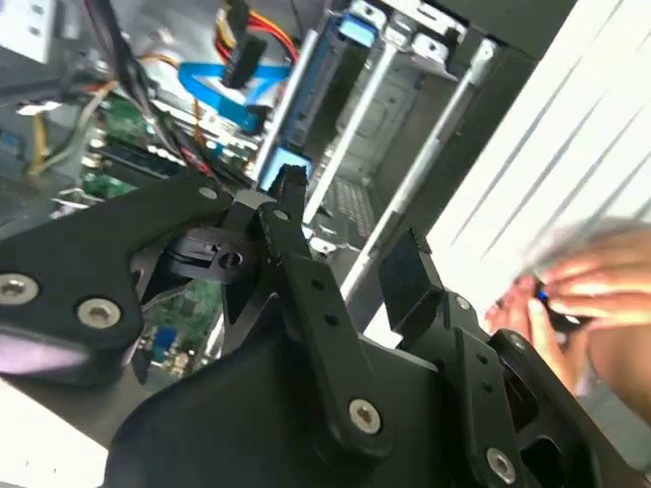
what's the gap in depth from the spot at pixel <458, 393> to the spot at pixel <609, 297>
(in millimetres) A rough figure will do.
296

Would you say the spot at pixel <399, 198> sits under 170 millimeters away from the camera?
no

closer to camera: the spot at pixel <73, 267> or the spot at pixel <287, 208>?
spot at pixel <73, 267>

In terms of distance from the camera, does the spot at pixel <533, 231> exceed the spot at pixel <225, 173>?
yes

